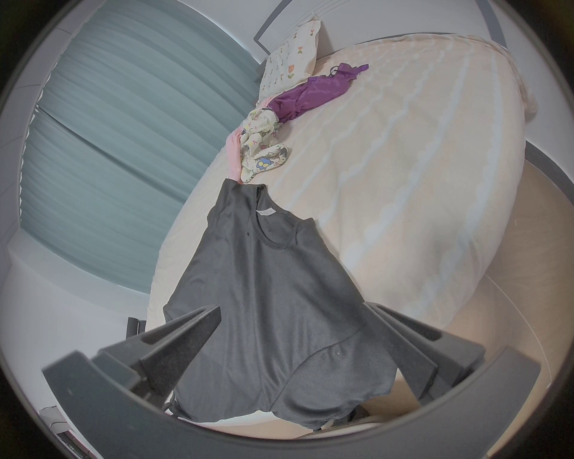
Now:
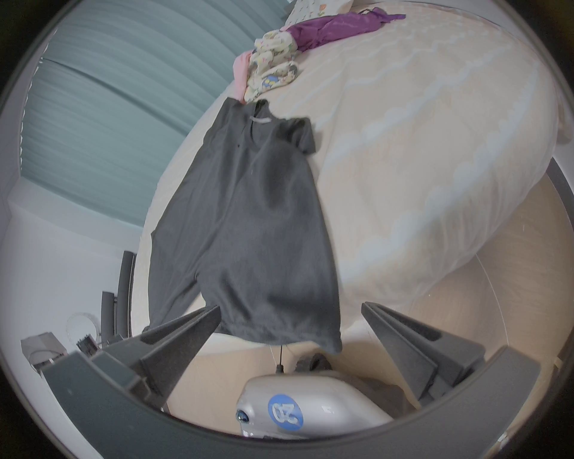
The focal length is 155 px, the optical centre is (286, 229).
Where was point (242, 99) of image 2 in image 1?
[239, 179]
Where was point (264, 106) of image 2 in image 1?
[263, 191]
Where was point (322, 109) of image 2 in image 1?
[322, 203]
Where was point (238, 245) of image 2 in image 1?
[275, 340]
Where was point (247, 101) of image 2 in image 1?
[245, 181]
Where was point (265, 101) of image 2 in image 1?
[264, 186]
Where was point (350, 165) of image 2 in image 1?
[359, 268]
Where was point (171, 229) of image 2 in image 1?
[189, 311]
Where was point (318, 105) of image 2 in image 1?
[317, 198]
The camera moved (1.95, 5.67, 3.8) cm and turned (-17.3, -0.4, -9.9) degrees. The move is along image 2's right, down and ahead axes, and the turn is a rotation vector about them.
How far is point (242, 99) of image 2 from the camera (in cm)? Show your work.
Match in image 1: (239, 179)
Lens distortion: too large to triangulate
Estimated depth ≈ 32.2 cm
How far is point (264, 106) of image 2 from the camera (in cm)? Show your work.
Match in image 1: (263, 191)
Lens distortion: too large to triangulate
Estimated depth ≈ 24.8 cm
